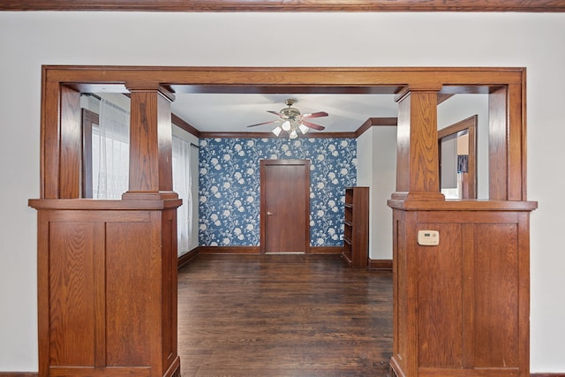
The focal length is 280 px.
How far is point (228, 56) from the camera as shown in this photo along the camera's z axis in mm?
1776

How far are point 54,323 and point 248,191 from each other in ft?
13.6

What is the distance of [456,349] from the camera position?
1.71 metres

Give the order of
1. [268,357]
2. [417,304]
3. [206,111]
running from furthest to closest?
[206,111], [268,357], [417,304]

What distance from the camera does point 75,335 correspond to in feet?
5.65

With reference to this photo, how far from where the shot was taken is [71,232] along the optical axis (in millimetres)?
1724

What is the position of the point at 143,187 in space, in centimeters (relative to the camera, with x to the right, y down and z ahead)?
(-85, -1, 172)

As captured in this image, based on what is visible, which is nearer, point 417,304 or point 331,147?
point 417,304

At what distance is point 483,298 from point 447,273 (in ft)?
0.89

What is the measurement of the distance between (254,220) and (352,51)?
437 cm

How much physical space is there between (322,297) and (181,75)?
2828 mm

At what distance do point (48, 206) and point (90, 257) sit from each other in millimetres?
393

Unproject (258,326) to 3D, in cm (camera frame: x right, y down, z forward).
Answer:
(-23, 130, 268)

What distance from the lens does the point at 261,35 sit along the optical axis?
1.78 metres

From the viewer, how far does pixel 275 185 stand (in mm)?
5773

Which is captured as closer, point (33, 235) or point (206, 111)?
point (33, 235)

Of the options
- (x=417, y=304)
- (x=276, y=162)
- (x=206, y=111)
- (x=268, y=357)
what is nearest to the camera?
(x=417, y=304)

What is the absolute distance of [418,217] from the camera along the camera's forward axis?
170 centimetres

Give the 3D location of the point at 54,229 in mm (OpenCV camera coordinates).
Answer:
(-1393, 253, 1730)

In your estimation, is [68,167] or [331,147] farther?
[331,147]

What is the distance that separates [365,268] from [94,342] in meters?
3.92

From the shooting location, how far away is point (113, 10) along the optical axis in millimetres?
1752

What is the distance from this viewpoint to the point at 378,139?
184 inches
